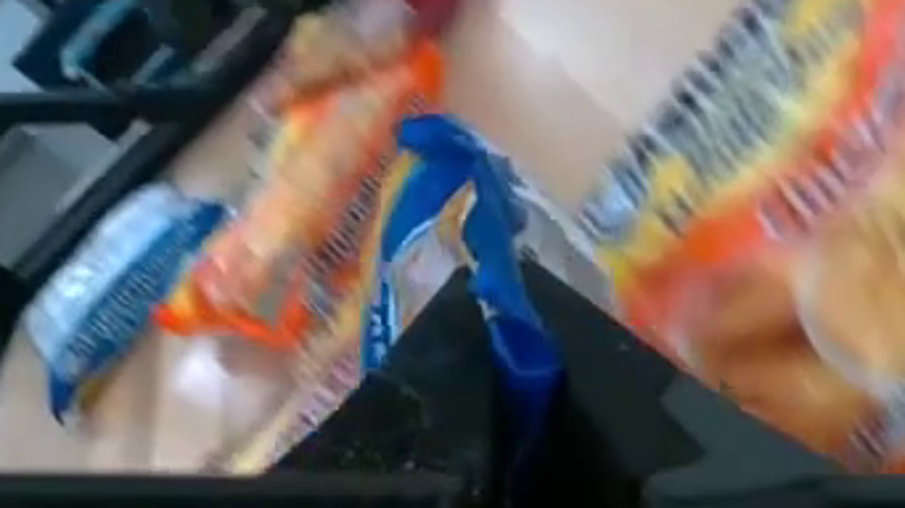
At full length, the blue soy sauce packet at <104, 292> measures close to 113mm.
